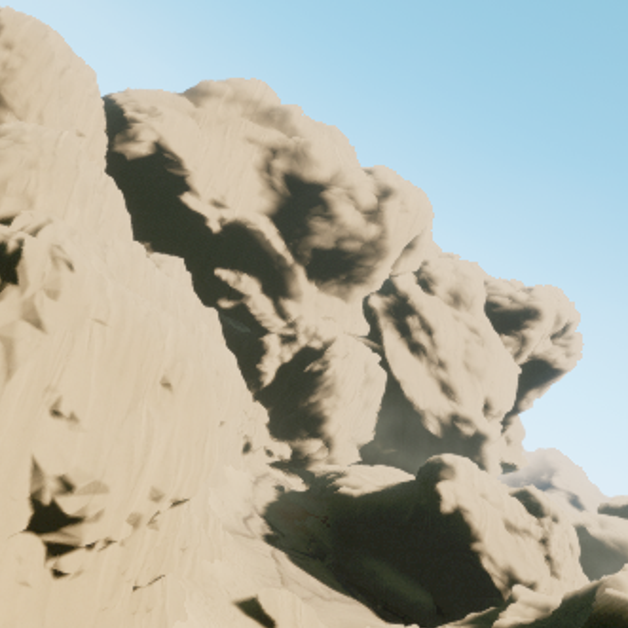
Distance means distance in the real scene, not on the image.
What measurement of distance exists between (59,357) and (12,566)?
17.2ft

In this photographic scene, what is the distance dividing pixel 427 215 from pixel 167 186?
32.4 meters

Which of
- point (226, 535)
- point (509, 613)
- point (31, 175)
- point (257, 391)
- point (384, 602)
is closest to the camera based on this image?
point (31, 175)

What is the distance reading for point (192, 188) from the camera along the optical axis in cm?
6515

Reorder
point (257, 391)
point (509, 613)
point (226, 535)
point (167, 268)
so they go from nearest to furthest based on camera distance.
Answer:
point (509, 613) < point (226, 535) < point (167, 268) < point (257, 391)

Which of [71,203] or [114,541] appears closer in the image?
[114,541]

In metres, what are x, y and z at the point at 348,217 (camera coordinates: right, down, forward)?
(3.97, -10.95, 70.95)

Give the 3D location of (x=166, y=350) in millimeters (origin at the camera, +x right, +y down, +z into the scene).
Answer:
(-4750, 1213, 19502)

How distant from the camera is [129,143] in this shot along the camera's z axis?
206 feet

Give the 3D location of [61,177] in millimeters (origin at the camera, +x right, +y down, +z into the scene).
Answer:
(-9569, -5107, 23468)

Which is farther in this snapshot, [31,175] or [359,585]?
[359,585]

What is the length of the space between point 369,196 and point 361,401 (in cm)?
2488

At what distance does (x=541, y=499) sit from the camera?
45.9m

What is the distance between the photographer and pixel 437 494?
42714mm

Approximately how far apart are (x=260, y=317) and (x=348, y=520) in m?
25.8

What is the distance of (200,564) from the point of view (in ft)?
99.1

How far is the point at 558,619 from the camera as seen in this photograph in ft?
84.9

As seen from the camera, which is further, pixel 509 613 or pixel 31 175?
pixel 509 613

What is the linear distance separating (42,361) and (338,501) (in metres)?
35.4

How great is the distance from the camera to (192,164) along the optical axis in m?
64.9

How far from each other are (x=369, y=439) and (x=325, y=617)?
4471 cm

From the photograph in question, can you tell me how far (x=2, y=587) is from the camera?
1395 centimetres

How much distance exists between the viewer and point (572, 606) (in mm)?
26346
